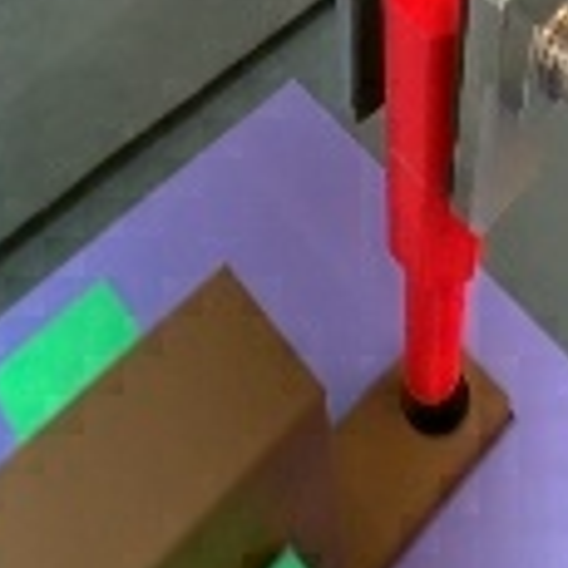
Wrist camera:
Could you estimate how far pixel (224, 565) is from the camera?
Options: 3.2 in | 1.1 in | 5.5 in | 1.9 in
5.5 in
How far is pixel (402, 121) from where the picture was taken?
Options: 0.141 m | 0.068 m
0.141 m
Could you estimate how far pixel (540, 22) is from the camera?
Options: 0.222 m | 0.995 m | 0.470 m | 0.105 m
0.105 m
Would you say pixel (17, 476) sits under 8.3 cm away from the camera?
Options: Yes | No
No
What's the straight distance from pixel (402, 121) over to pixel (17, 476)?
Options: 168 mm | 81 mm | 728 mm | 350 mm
81 mm
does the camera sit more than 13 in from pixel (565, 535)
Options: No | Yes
No
